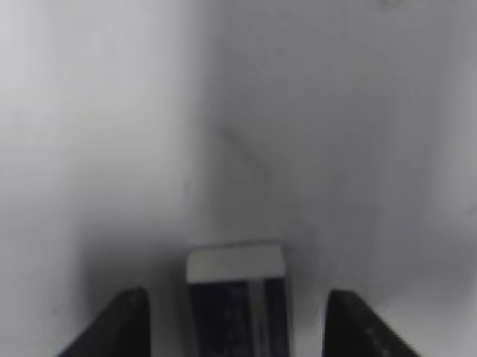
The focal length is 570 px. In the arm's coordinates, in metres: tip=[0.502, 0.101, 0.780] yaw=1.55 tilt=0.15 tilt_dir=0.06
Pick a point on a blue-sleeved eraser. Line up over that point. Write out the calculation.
Blue-sleeved eraser: pixel (243, 340)
Going straight down, the gripper lands at: (234, 330)
Offset right in the picture ≈ 0.002 m
Offset up in the picture ≈ 0.000 m
Picture right, in the arm's axes = (cos(yaw), sin(yaw)) = (cos(1.55), sin(1.55)) = (0.021, 1.000)
Picture up, in the arm's axes = (-sin(yaw), cos(yaw)) = (-1.000, 0.021)
Move = offset right × picture right + offset up × picture up = 0.002 × (0.021, 1.000) + 0.000 × (-1.000, 0.021) = (0.000, 0.002) m
Target = tip + move = (0.502, 0.101) + (0.000, 0.002) = (0.502, 0.103) m
Length of the move = √(0.000² + 0.002²) = 0.002 m
Lined up before the move (within 0.02 m)? 0.002 < 0.02, so yes
